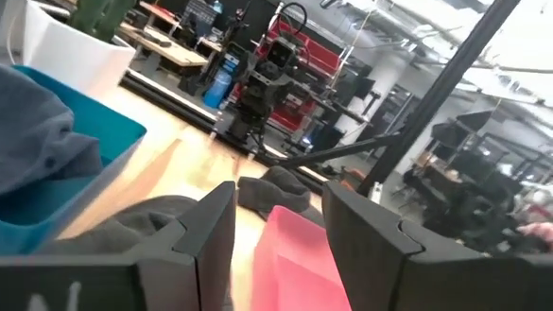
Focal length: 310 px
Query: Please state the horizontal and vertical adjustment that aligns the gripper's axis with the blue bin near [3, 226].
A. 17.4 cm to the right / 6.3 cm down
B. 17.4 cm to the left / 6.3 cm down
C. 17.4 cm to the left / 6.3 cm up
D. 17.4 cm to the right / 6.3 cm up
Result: B.
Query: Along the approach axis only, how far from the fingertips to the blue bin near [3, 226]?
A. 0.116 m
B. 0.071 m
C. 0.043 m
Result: B.
